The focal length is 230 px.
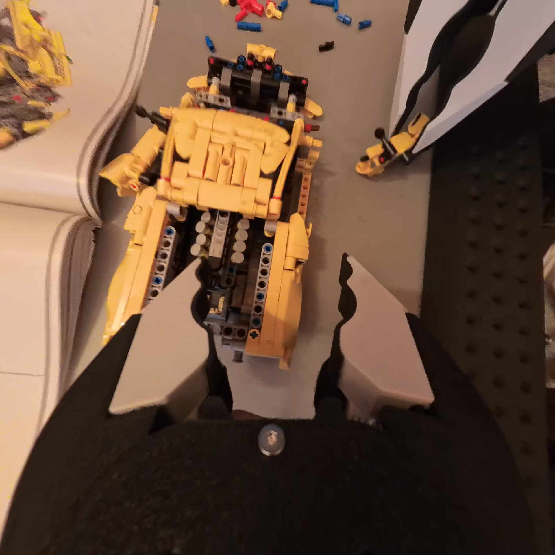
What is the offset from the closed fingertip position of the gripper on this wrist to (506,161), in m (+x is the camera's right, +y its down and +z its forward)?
(0.210, -0.092, 0.061)

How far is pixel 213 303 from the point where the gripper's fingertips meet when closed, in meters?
0.06

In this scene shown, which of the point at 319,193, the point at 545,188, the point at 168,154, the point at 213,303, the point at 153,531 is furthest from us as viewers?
the point at 545,188

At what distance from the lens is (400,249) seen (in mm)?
211

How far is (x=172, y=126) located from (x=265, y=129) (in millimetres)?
56

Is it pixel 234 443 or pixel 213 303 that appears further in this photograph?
pixel 213 303

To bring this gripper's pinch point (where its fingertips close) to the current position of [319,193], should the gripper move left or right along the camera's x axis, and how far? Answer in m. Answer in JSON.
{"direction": "right", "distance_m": 0.038}

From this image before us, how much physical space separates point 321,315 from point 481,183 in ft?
0.61

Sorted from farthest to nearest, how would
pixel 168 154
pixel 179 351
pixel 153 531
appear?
pixel 168 154
pixel 179 351
pixel 153 531

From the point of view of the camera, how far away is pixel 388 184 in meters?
0.22

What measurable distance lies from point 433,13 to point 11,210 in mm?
297

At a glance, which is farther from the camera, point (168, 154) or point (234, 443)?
point (168, 154)

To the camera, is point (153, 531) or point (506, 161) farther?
point (506, 161)

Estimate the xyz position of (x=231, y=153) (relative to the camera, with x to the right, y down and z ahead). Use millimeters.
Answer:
(-27, -73, 138)

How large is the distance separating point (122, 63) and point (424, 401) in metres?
0.33

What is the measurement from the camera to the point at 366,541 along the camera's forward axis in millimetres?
38

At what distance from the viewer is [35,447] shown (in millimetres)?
52

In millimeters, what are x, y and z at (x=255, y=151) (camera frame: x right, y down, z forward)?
(-13, -75, 138)

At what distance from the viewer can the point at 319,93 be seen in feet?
0.76

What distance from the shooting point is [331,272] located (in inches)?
7.93

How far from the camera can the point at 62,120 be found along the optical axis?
17.8 centimetres

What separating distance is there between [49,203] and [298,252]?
186mm

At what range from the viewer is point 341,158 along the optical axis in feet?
0.72

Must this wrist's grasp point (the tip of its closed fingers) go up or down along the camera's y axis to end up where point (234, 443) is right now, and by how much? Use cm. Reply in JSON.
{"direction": "down", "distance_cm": 4.9}

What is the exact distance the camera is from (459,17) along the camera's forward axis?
13.5 centimetres

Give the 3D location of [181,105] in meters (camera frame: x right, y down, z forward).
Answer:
(-0.063, -0.113, 0.154)
